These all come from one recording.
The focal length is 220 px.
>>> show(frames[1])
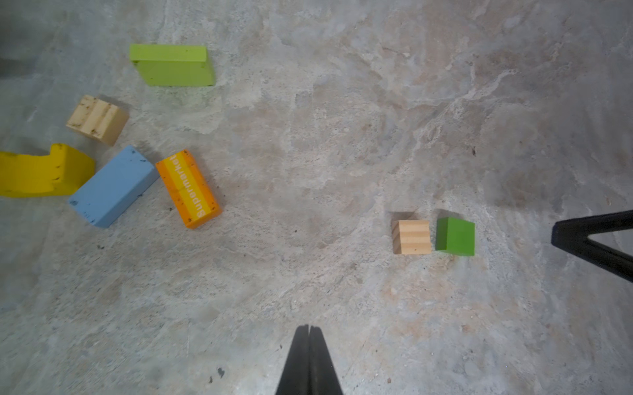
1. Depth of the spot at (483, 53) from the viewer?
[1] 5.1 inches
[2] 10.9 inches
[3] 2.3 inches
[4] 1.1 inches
[2] 10.9 inches
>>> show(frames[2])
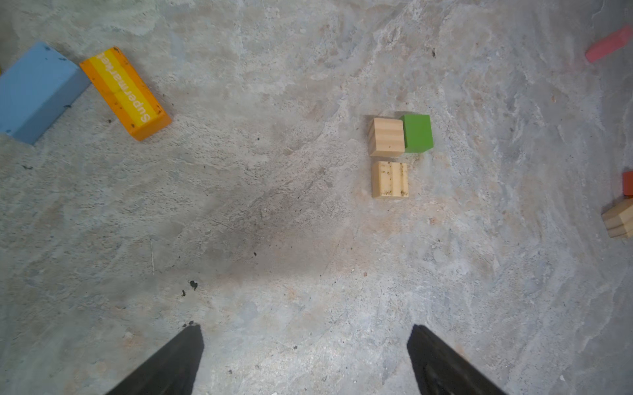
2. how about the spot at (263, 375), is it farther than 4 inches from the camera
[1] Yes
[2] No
[1] Yes
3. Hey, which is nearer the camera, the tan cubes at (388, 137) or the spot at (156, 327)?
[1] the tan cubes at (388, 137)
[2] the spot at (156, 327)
[2] the spot at (156, 327)
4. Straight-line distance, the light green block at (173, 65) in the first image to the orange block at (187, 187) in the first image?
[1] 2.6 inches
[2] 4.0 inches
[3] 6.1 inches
[2] 4.0 inches
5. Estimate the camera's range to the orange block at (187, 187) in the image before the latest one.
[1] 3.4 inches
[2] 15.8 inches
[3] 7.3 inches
[3] 7.3 inches
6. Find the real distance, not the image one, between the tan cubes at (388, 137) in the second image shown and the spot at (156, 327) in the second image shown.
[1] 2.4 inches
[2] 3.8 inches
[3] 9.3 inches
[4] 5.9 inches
[3] 9.3 inches
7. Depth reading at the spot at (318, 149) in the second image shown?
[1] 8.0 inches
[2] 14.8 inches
[1] 8.0 inches
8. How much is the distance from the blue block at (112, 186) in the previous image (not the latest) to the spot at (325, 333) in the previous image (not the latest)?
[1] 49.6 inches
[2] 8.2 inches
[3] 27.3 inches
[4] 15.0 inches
[2] 8.2 inches
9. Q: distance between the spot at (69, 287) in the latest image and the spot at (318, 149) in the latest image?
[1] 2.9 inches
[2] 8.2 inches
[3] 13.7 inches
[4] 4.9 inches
[2] 8.2 inches
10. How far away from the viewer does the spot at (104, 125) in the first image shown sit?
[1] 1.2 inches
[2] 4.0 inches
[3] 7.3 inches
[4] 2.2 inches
[3] 7.3 inches
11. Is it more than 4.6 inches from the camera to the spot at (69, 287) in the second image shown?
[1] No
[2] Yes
[2] Yes
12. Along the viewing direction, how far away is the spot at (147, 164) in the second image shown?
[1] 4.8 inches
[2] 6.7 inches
[2] 6.7 inches
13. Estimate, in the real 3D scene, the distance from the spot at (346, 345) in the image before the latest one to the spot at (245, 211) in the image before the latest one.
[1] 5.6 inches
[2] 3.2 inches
[1] 5.6 inches
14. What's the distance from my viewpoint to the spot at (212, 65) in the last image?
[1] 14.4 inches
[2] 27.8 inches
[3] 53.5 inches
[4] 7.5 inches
[4] 7.5 inches
